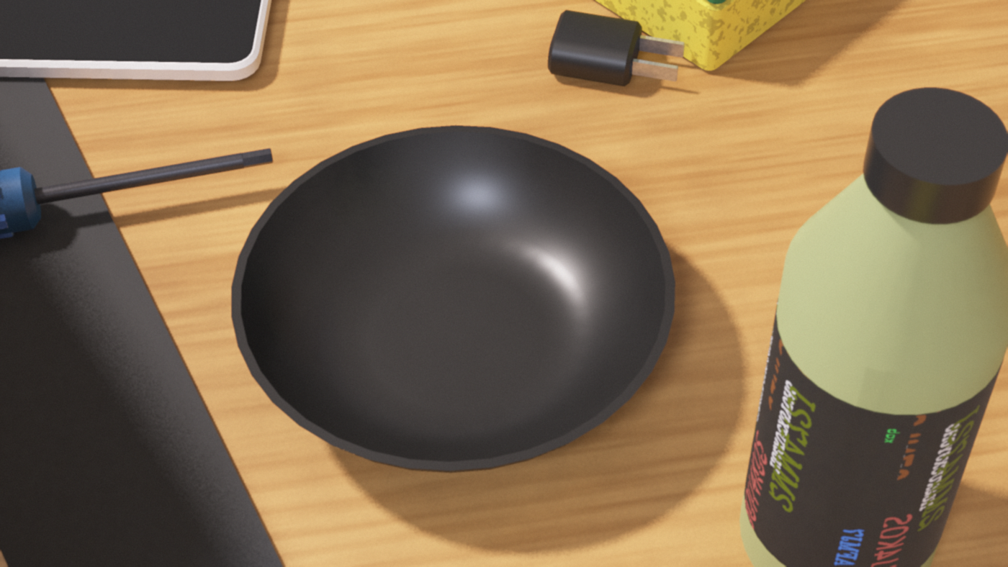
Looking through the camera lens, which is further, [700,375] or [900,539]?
[700,375]

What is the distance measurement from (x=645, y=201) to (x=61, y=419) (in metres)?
0.20

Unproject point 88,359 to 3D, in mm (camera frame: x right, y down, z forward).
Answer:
(-131, 24, 554)

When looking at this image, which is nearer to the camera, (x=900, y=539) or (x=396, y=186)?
(x=900, y=539)

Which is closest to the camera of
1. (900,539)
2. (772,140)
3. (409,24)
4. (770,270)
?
(900,539)

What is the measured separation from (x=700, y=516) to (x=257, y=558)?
13.0 cm

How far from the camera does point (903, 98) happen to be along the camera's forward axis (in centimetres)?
39.4

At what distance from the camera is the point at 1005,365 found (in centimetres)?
55.2

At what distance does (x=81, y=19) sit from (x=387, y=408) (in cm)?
20.8

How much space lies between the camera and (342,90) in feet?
2.08

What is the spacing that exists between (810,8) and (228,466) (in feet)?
0.93

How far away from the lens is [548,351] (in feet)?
1.81

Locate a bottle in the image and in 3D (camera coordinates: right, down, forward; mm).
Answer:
(883, 346), at (88, 15, 406)

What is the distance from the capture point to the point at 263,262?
549 millimetres

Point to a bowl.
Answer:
(453, 298)

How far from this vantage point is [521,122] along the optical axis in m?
0.62

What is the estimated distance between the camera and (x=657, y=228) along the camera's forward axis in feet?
1.80

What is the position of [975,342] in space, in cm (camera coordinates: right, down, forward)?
(10.9, 1.4, 40.8)

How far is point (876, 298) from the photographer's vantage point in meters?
0.40
